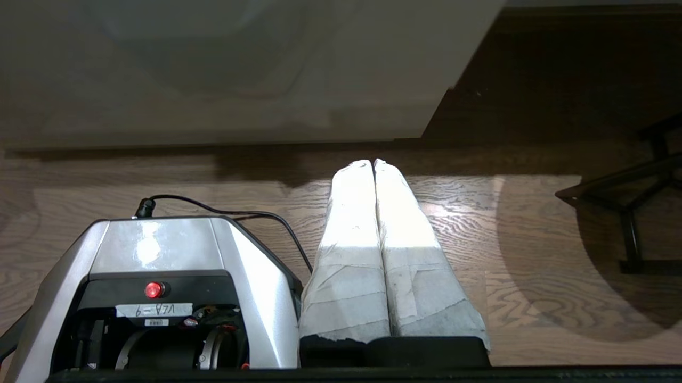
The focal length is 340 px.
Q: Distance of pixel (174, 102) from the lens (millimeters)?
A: 649 millimeters.
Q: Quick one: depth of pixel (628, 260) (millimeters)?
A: 784 millimeters.
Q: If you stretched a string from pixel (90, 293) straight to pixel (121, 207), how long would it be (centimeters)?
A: 33.5 centimeters.
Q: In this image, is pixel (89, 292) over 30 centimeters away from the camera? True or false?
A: True.
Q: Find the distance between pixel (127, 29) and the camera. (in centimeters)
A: 46.0 centimeters.
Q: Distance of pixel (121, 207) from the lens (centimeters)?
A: 85.3 centimeters.
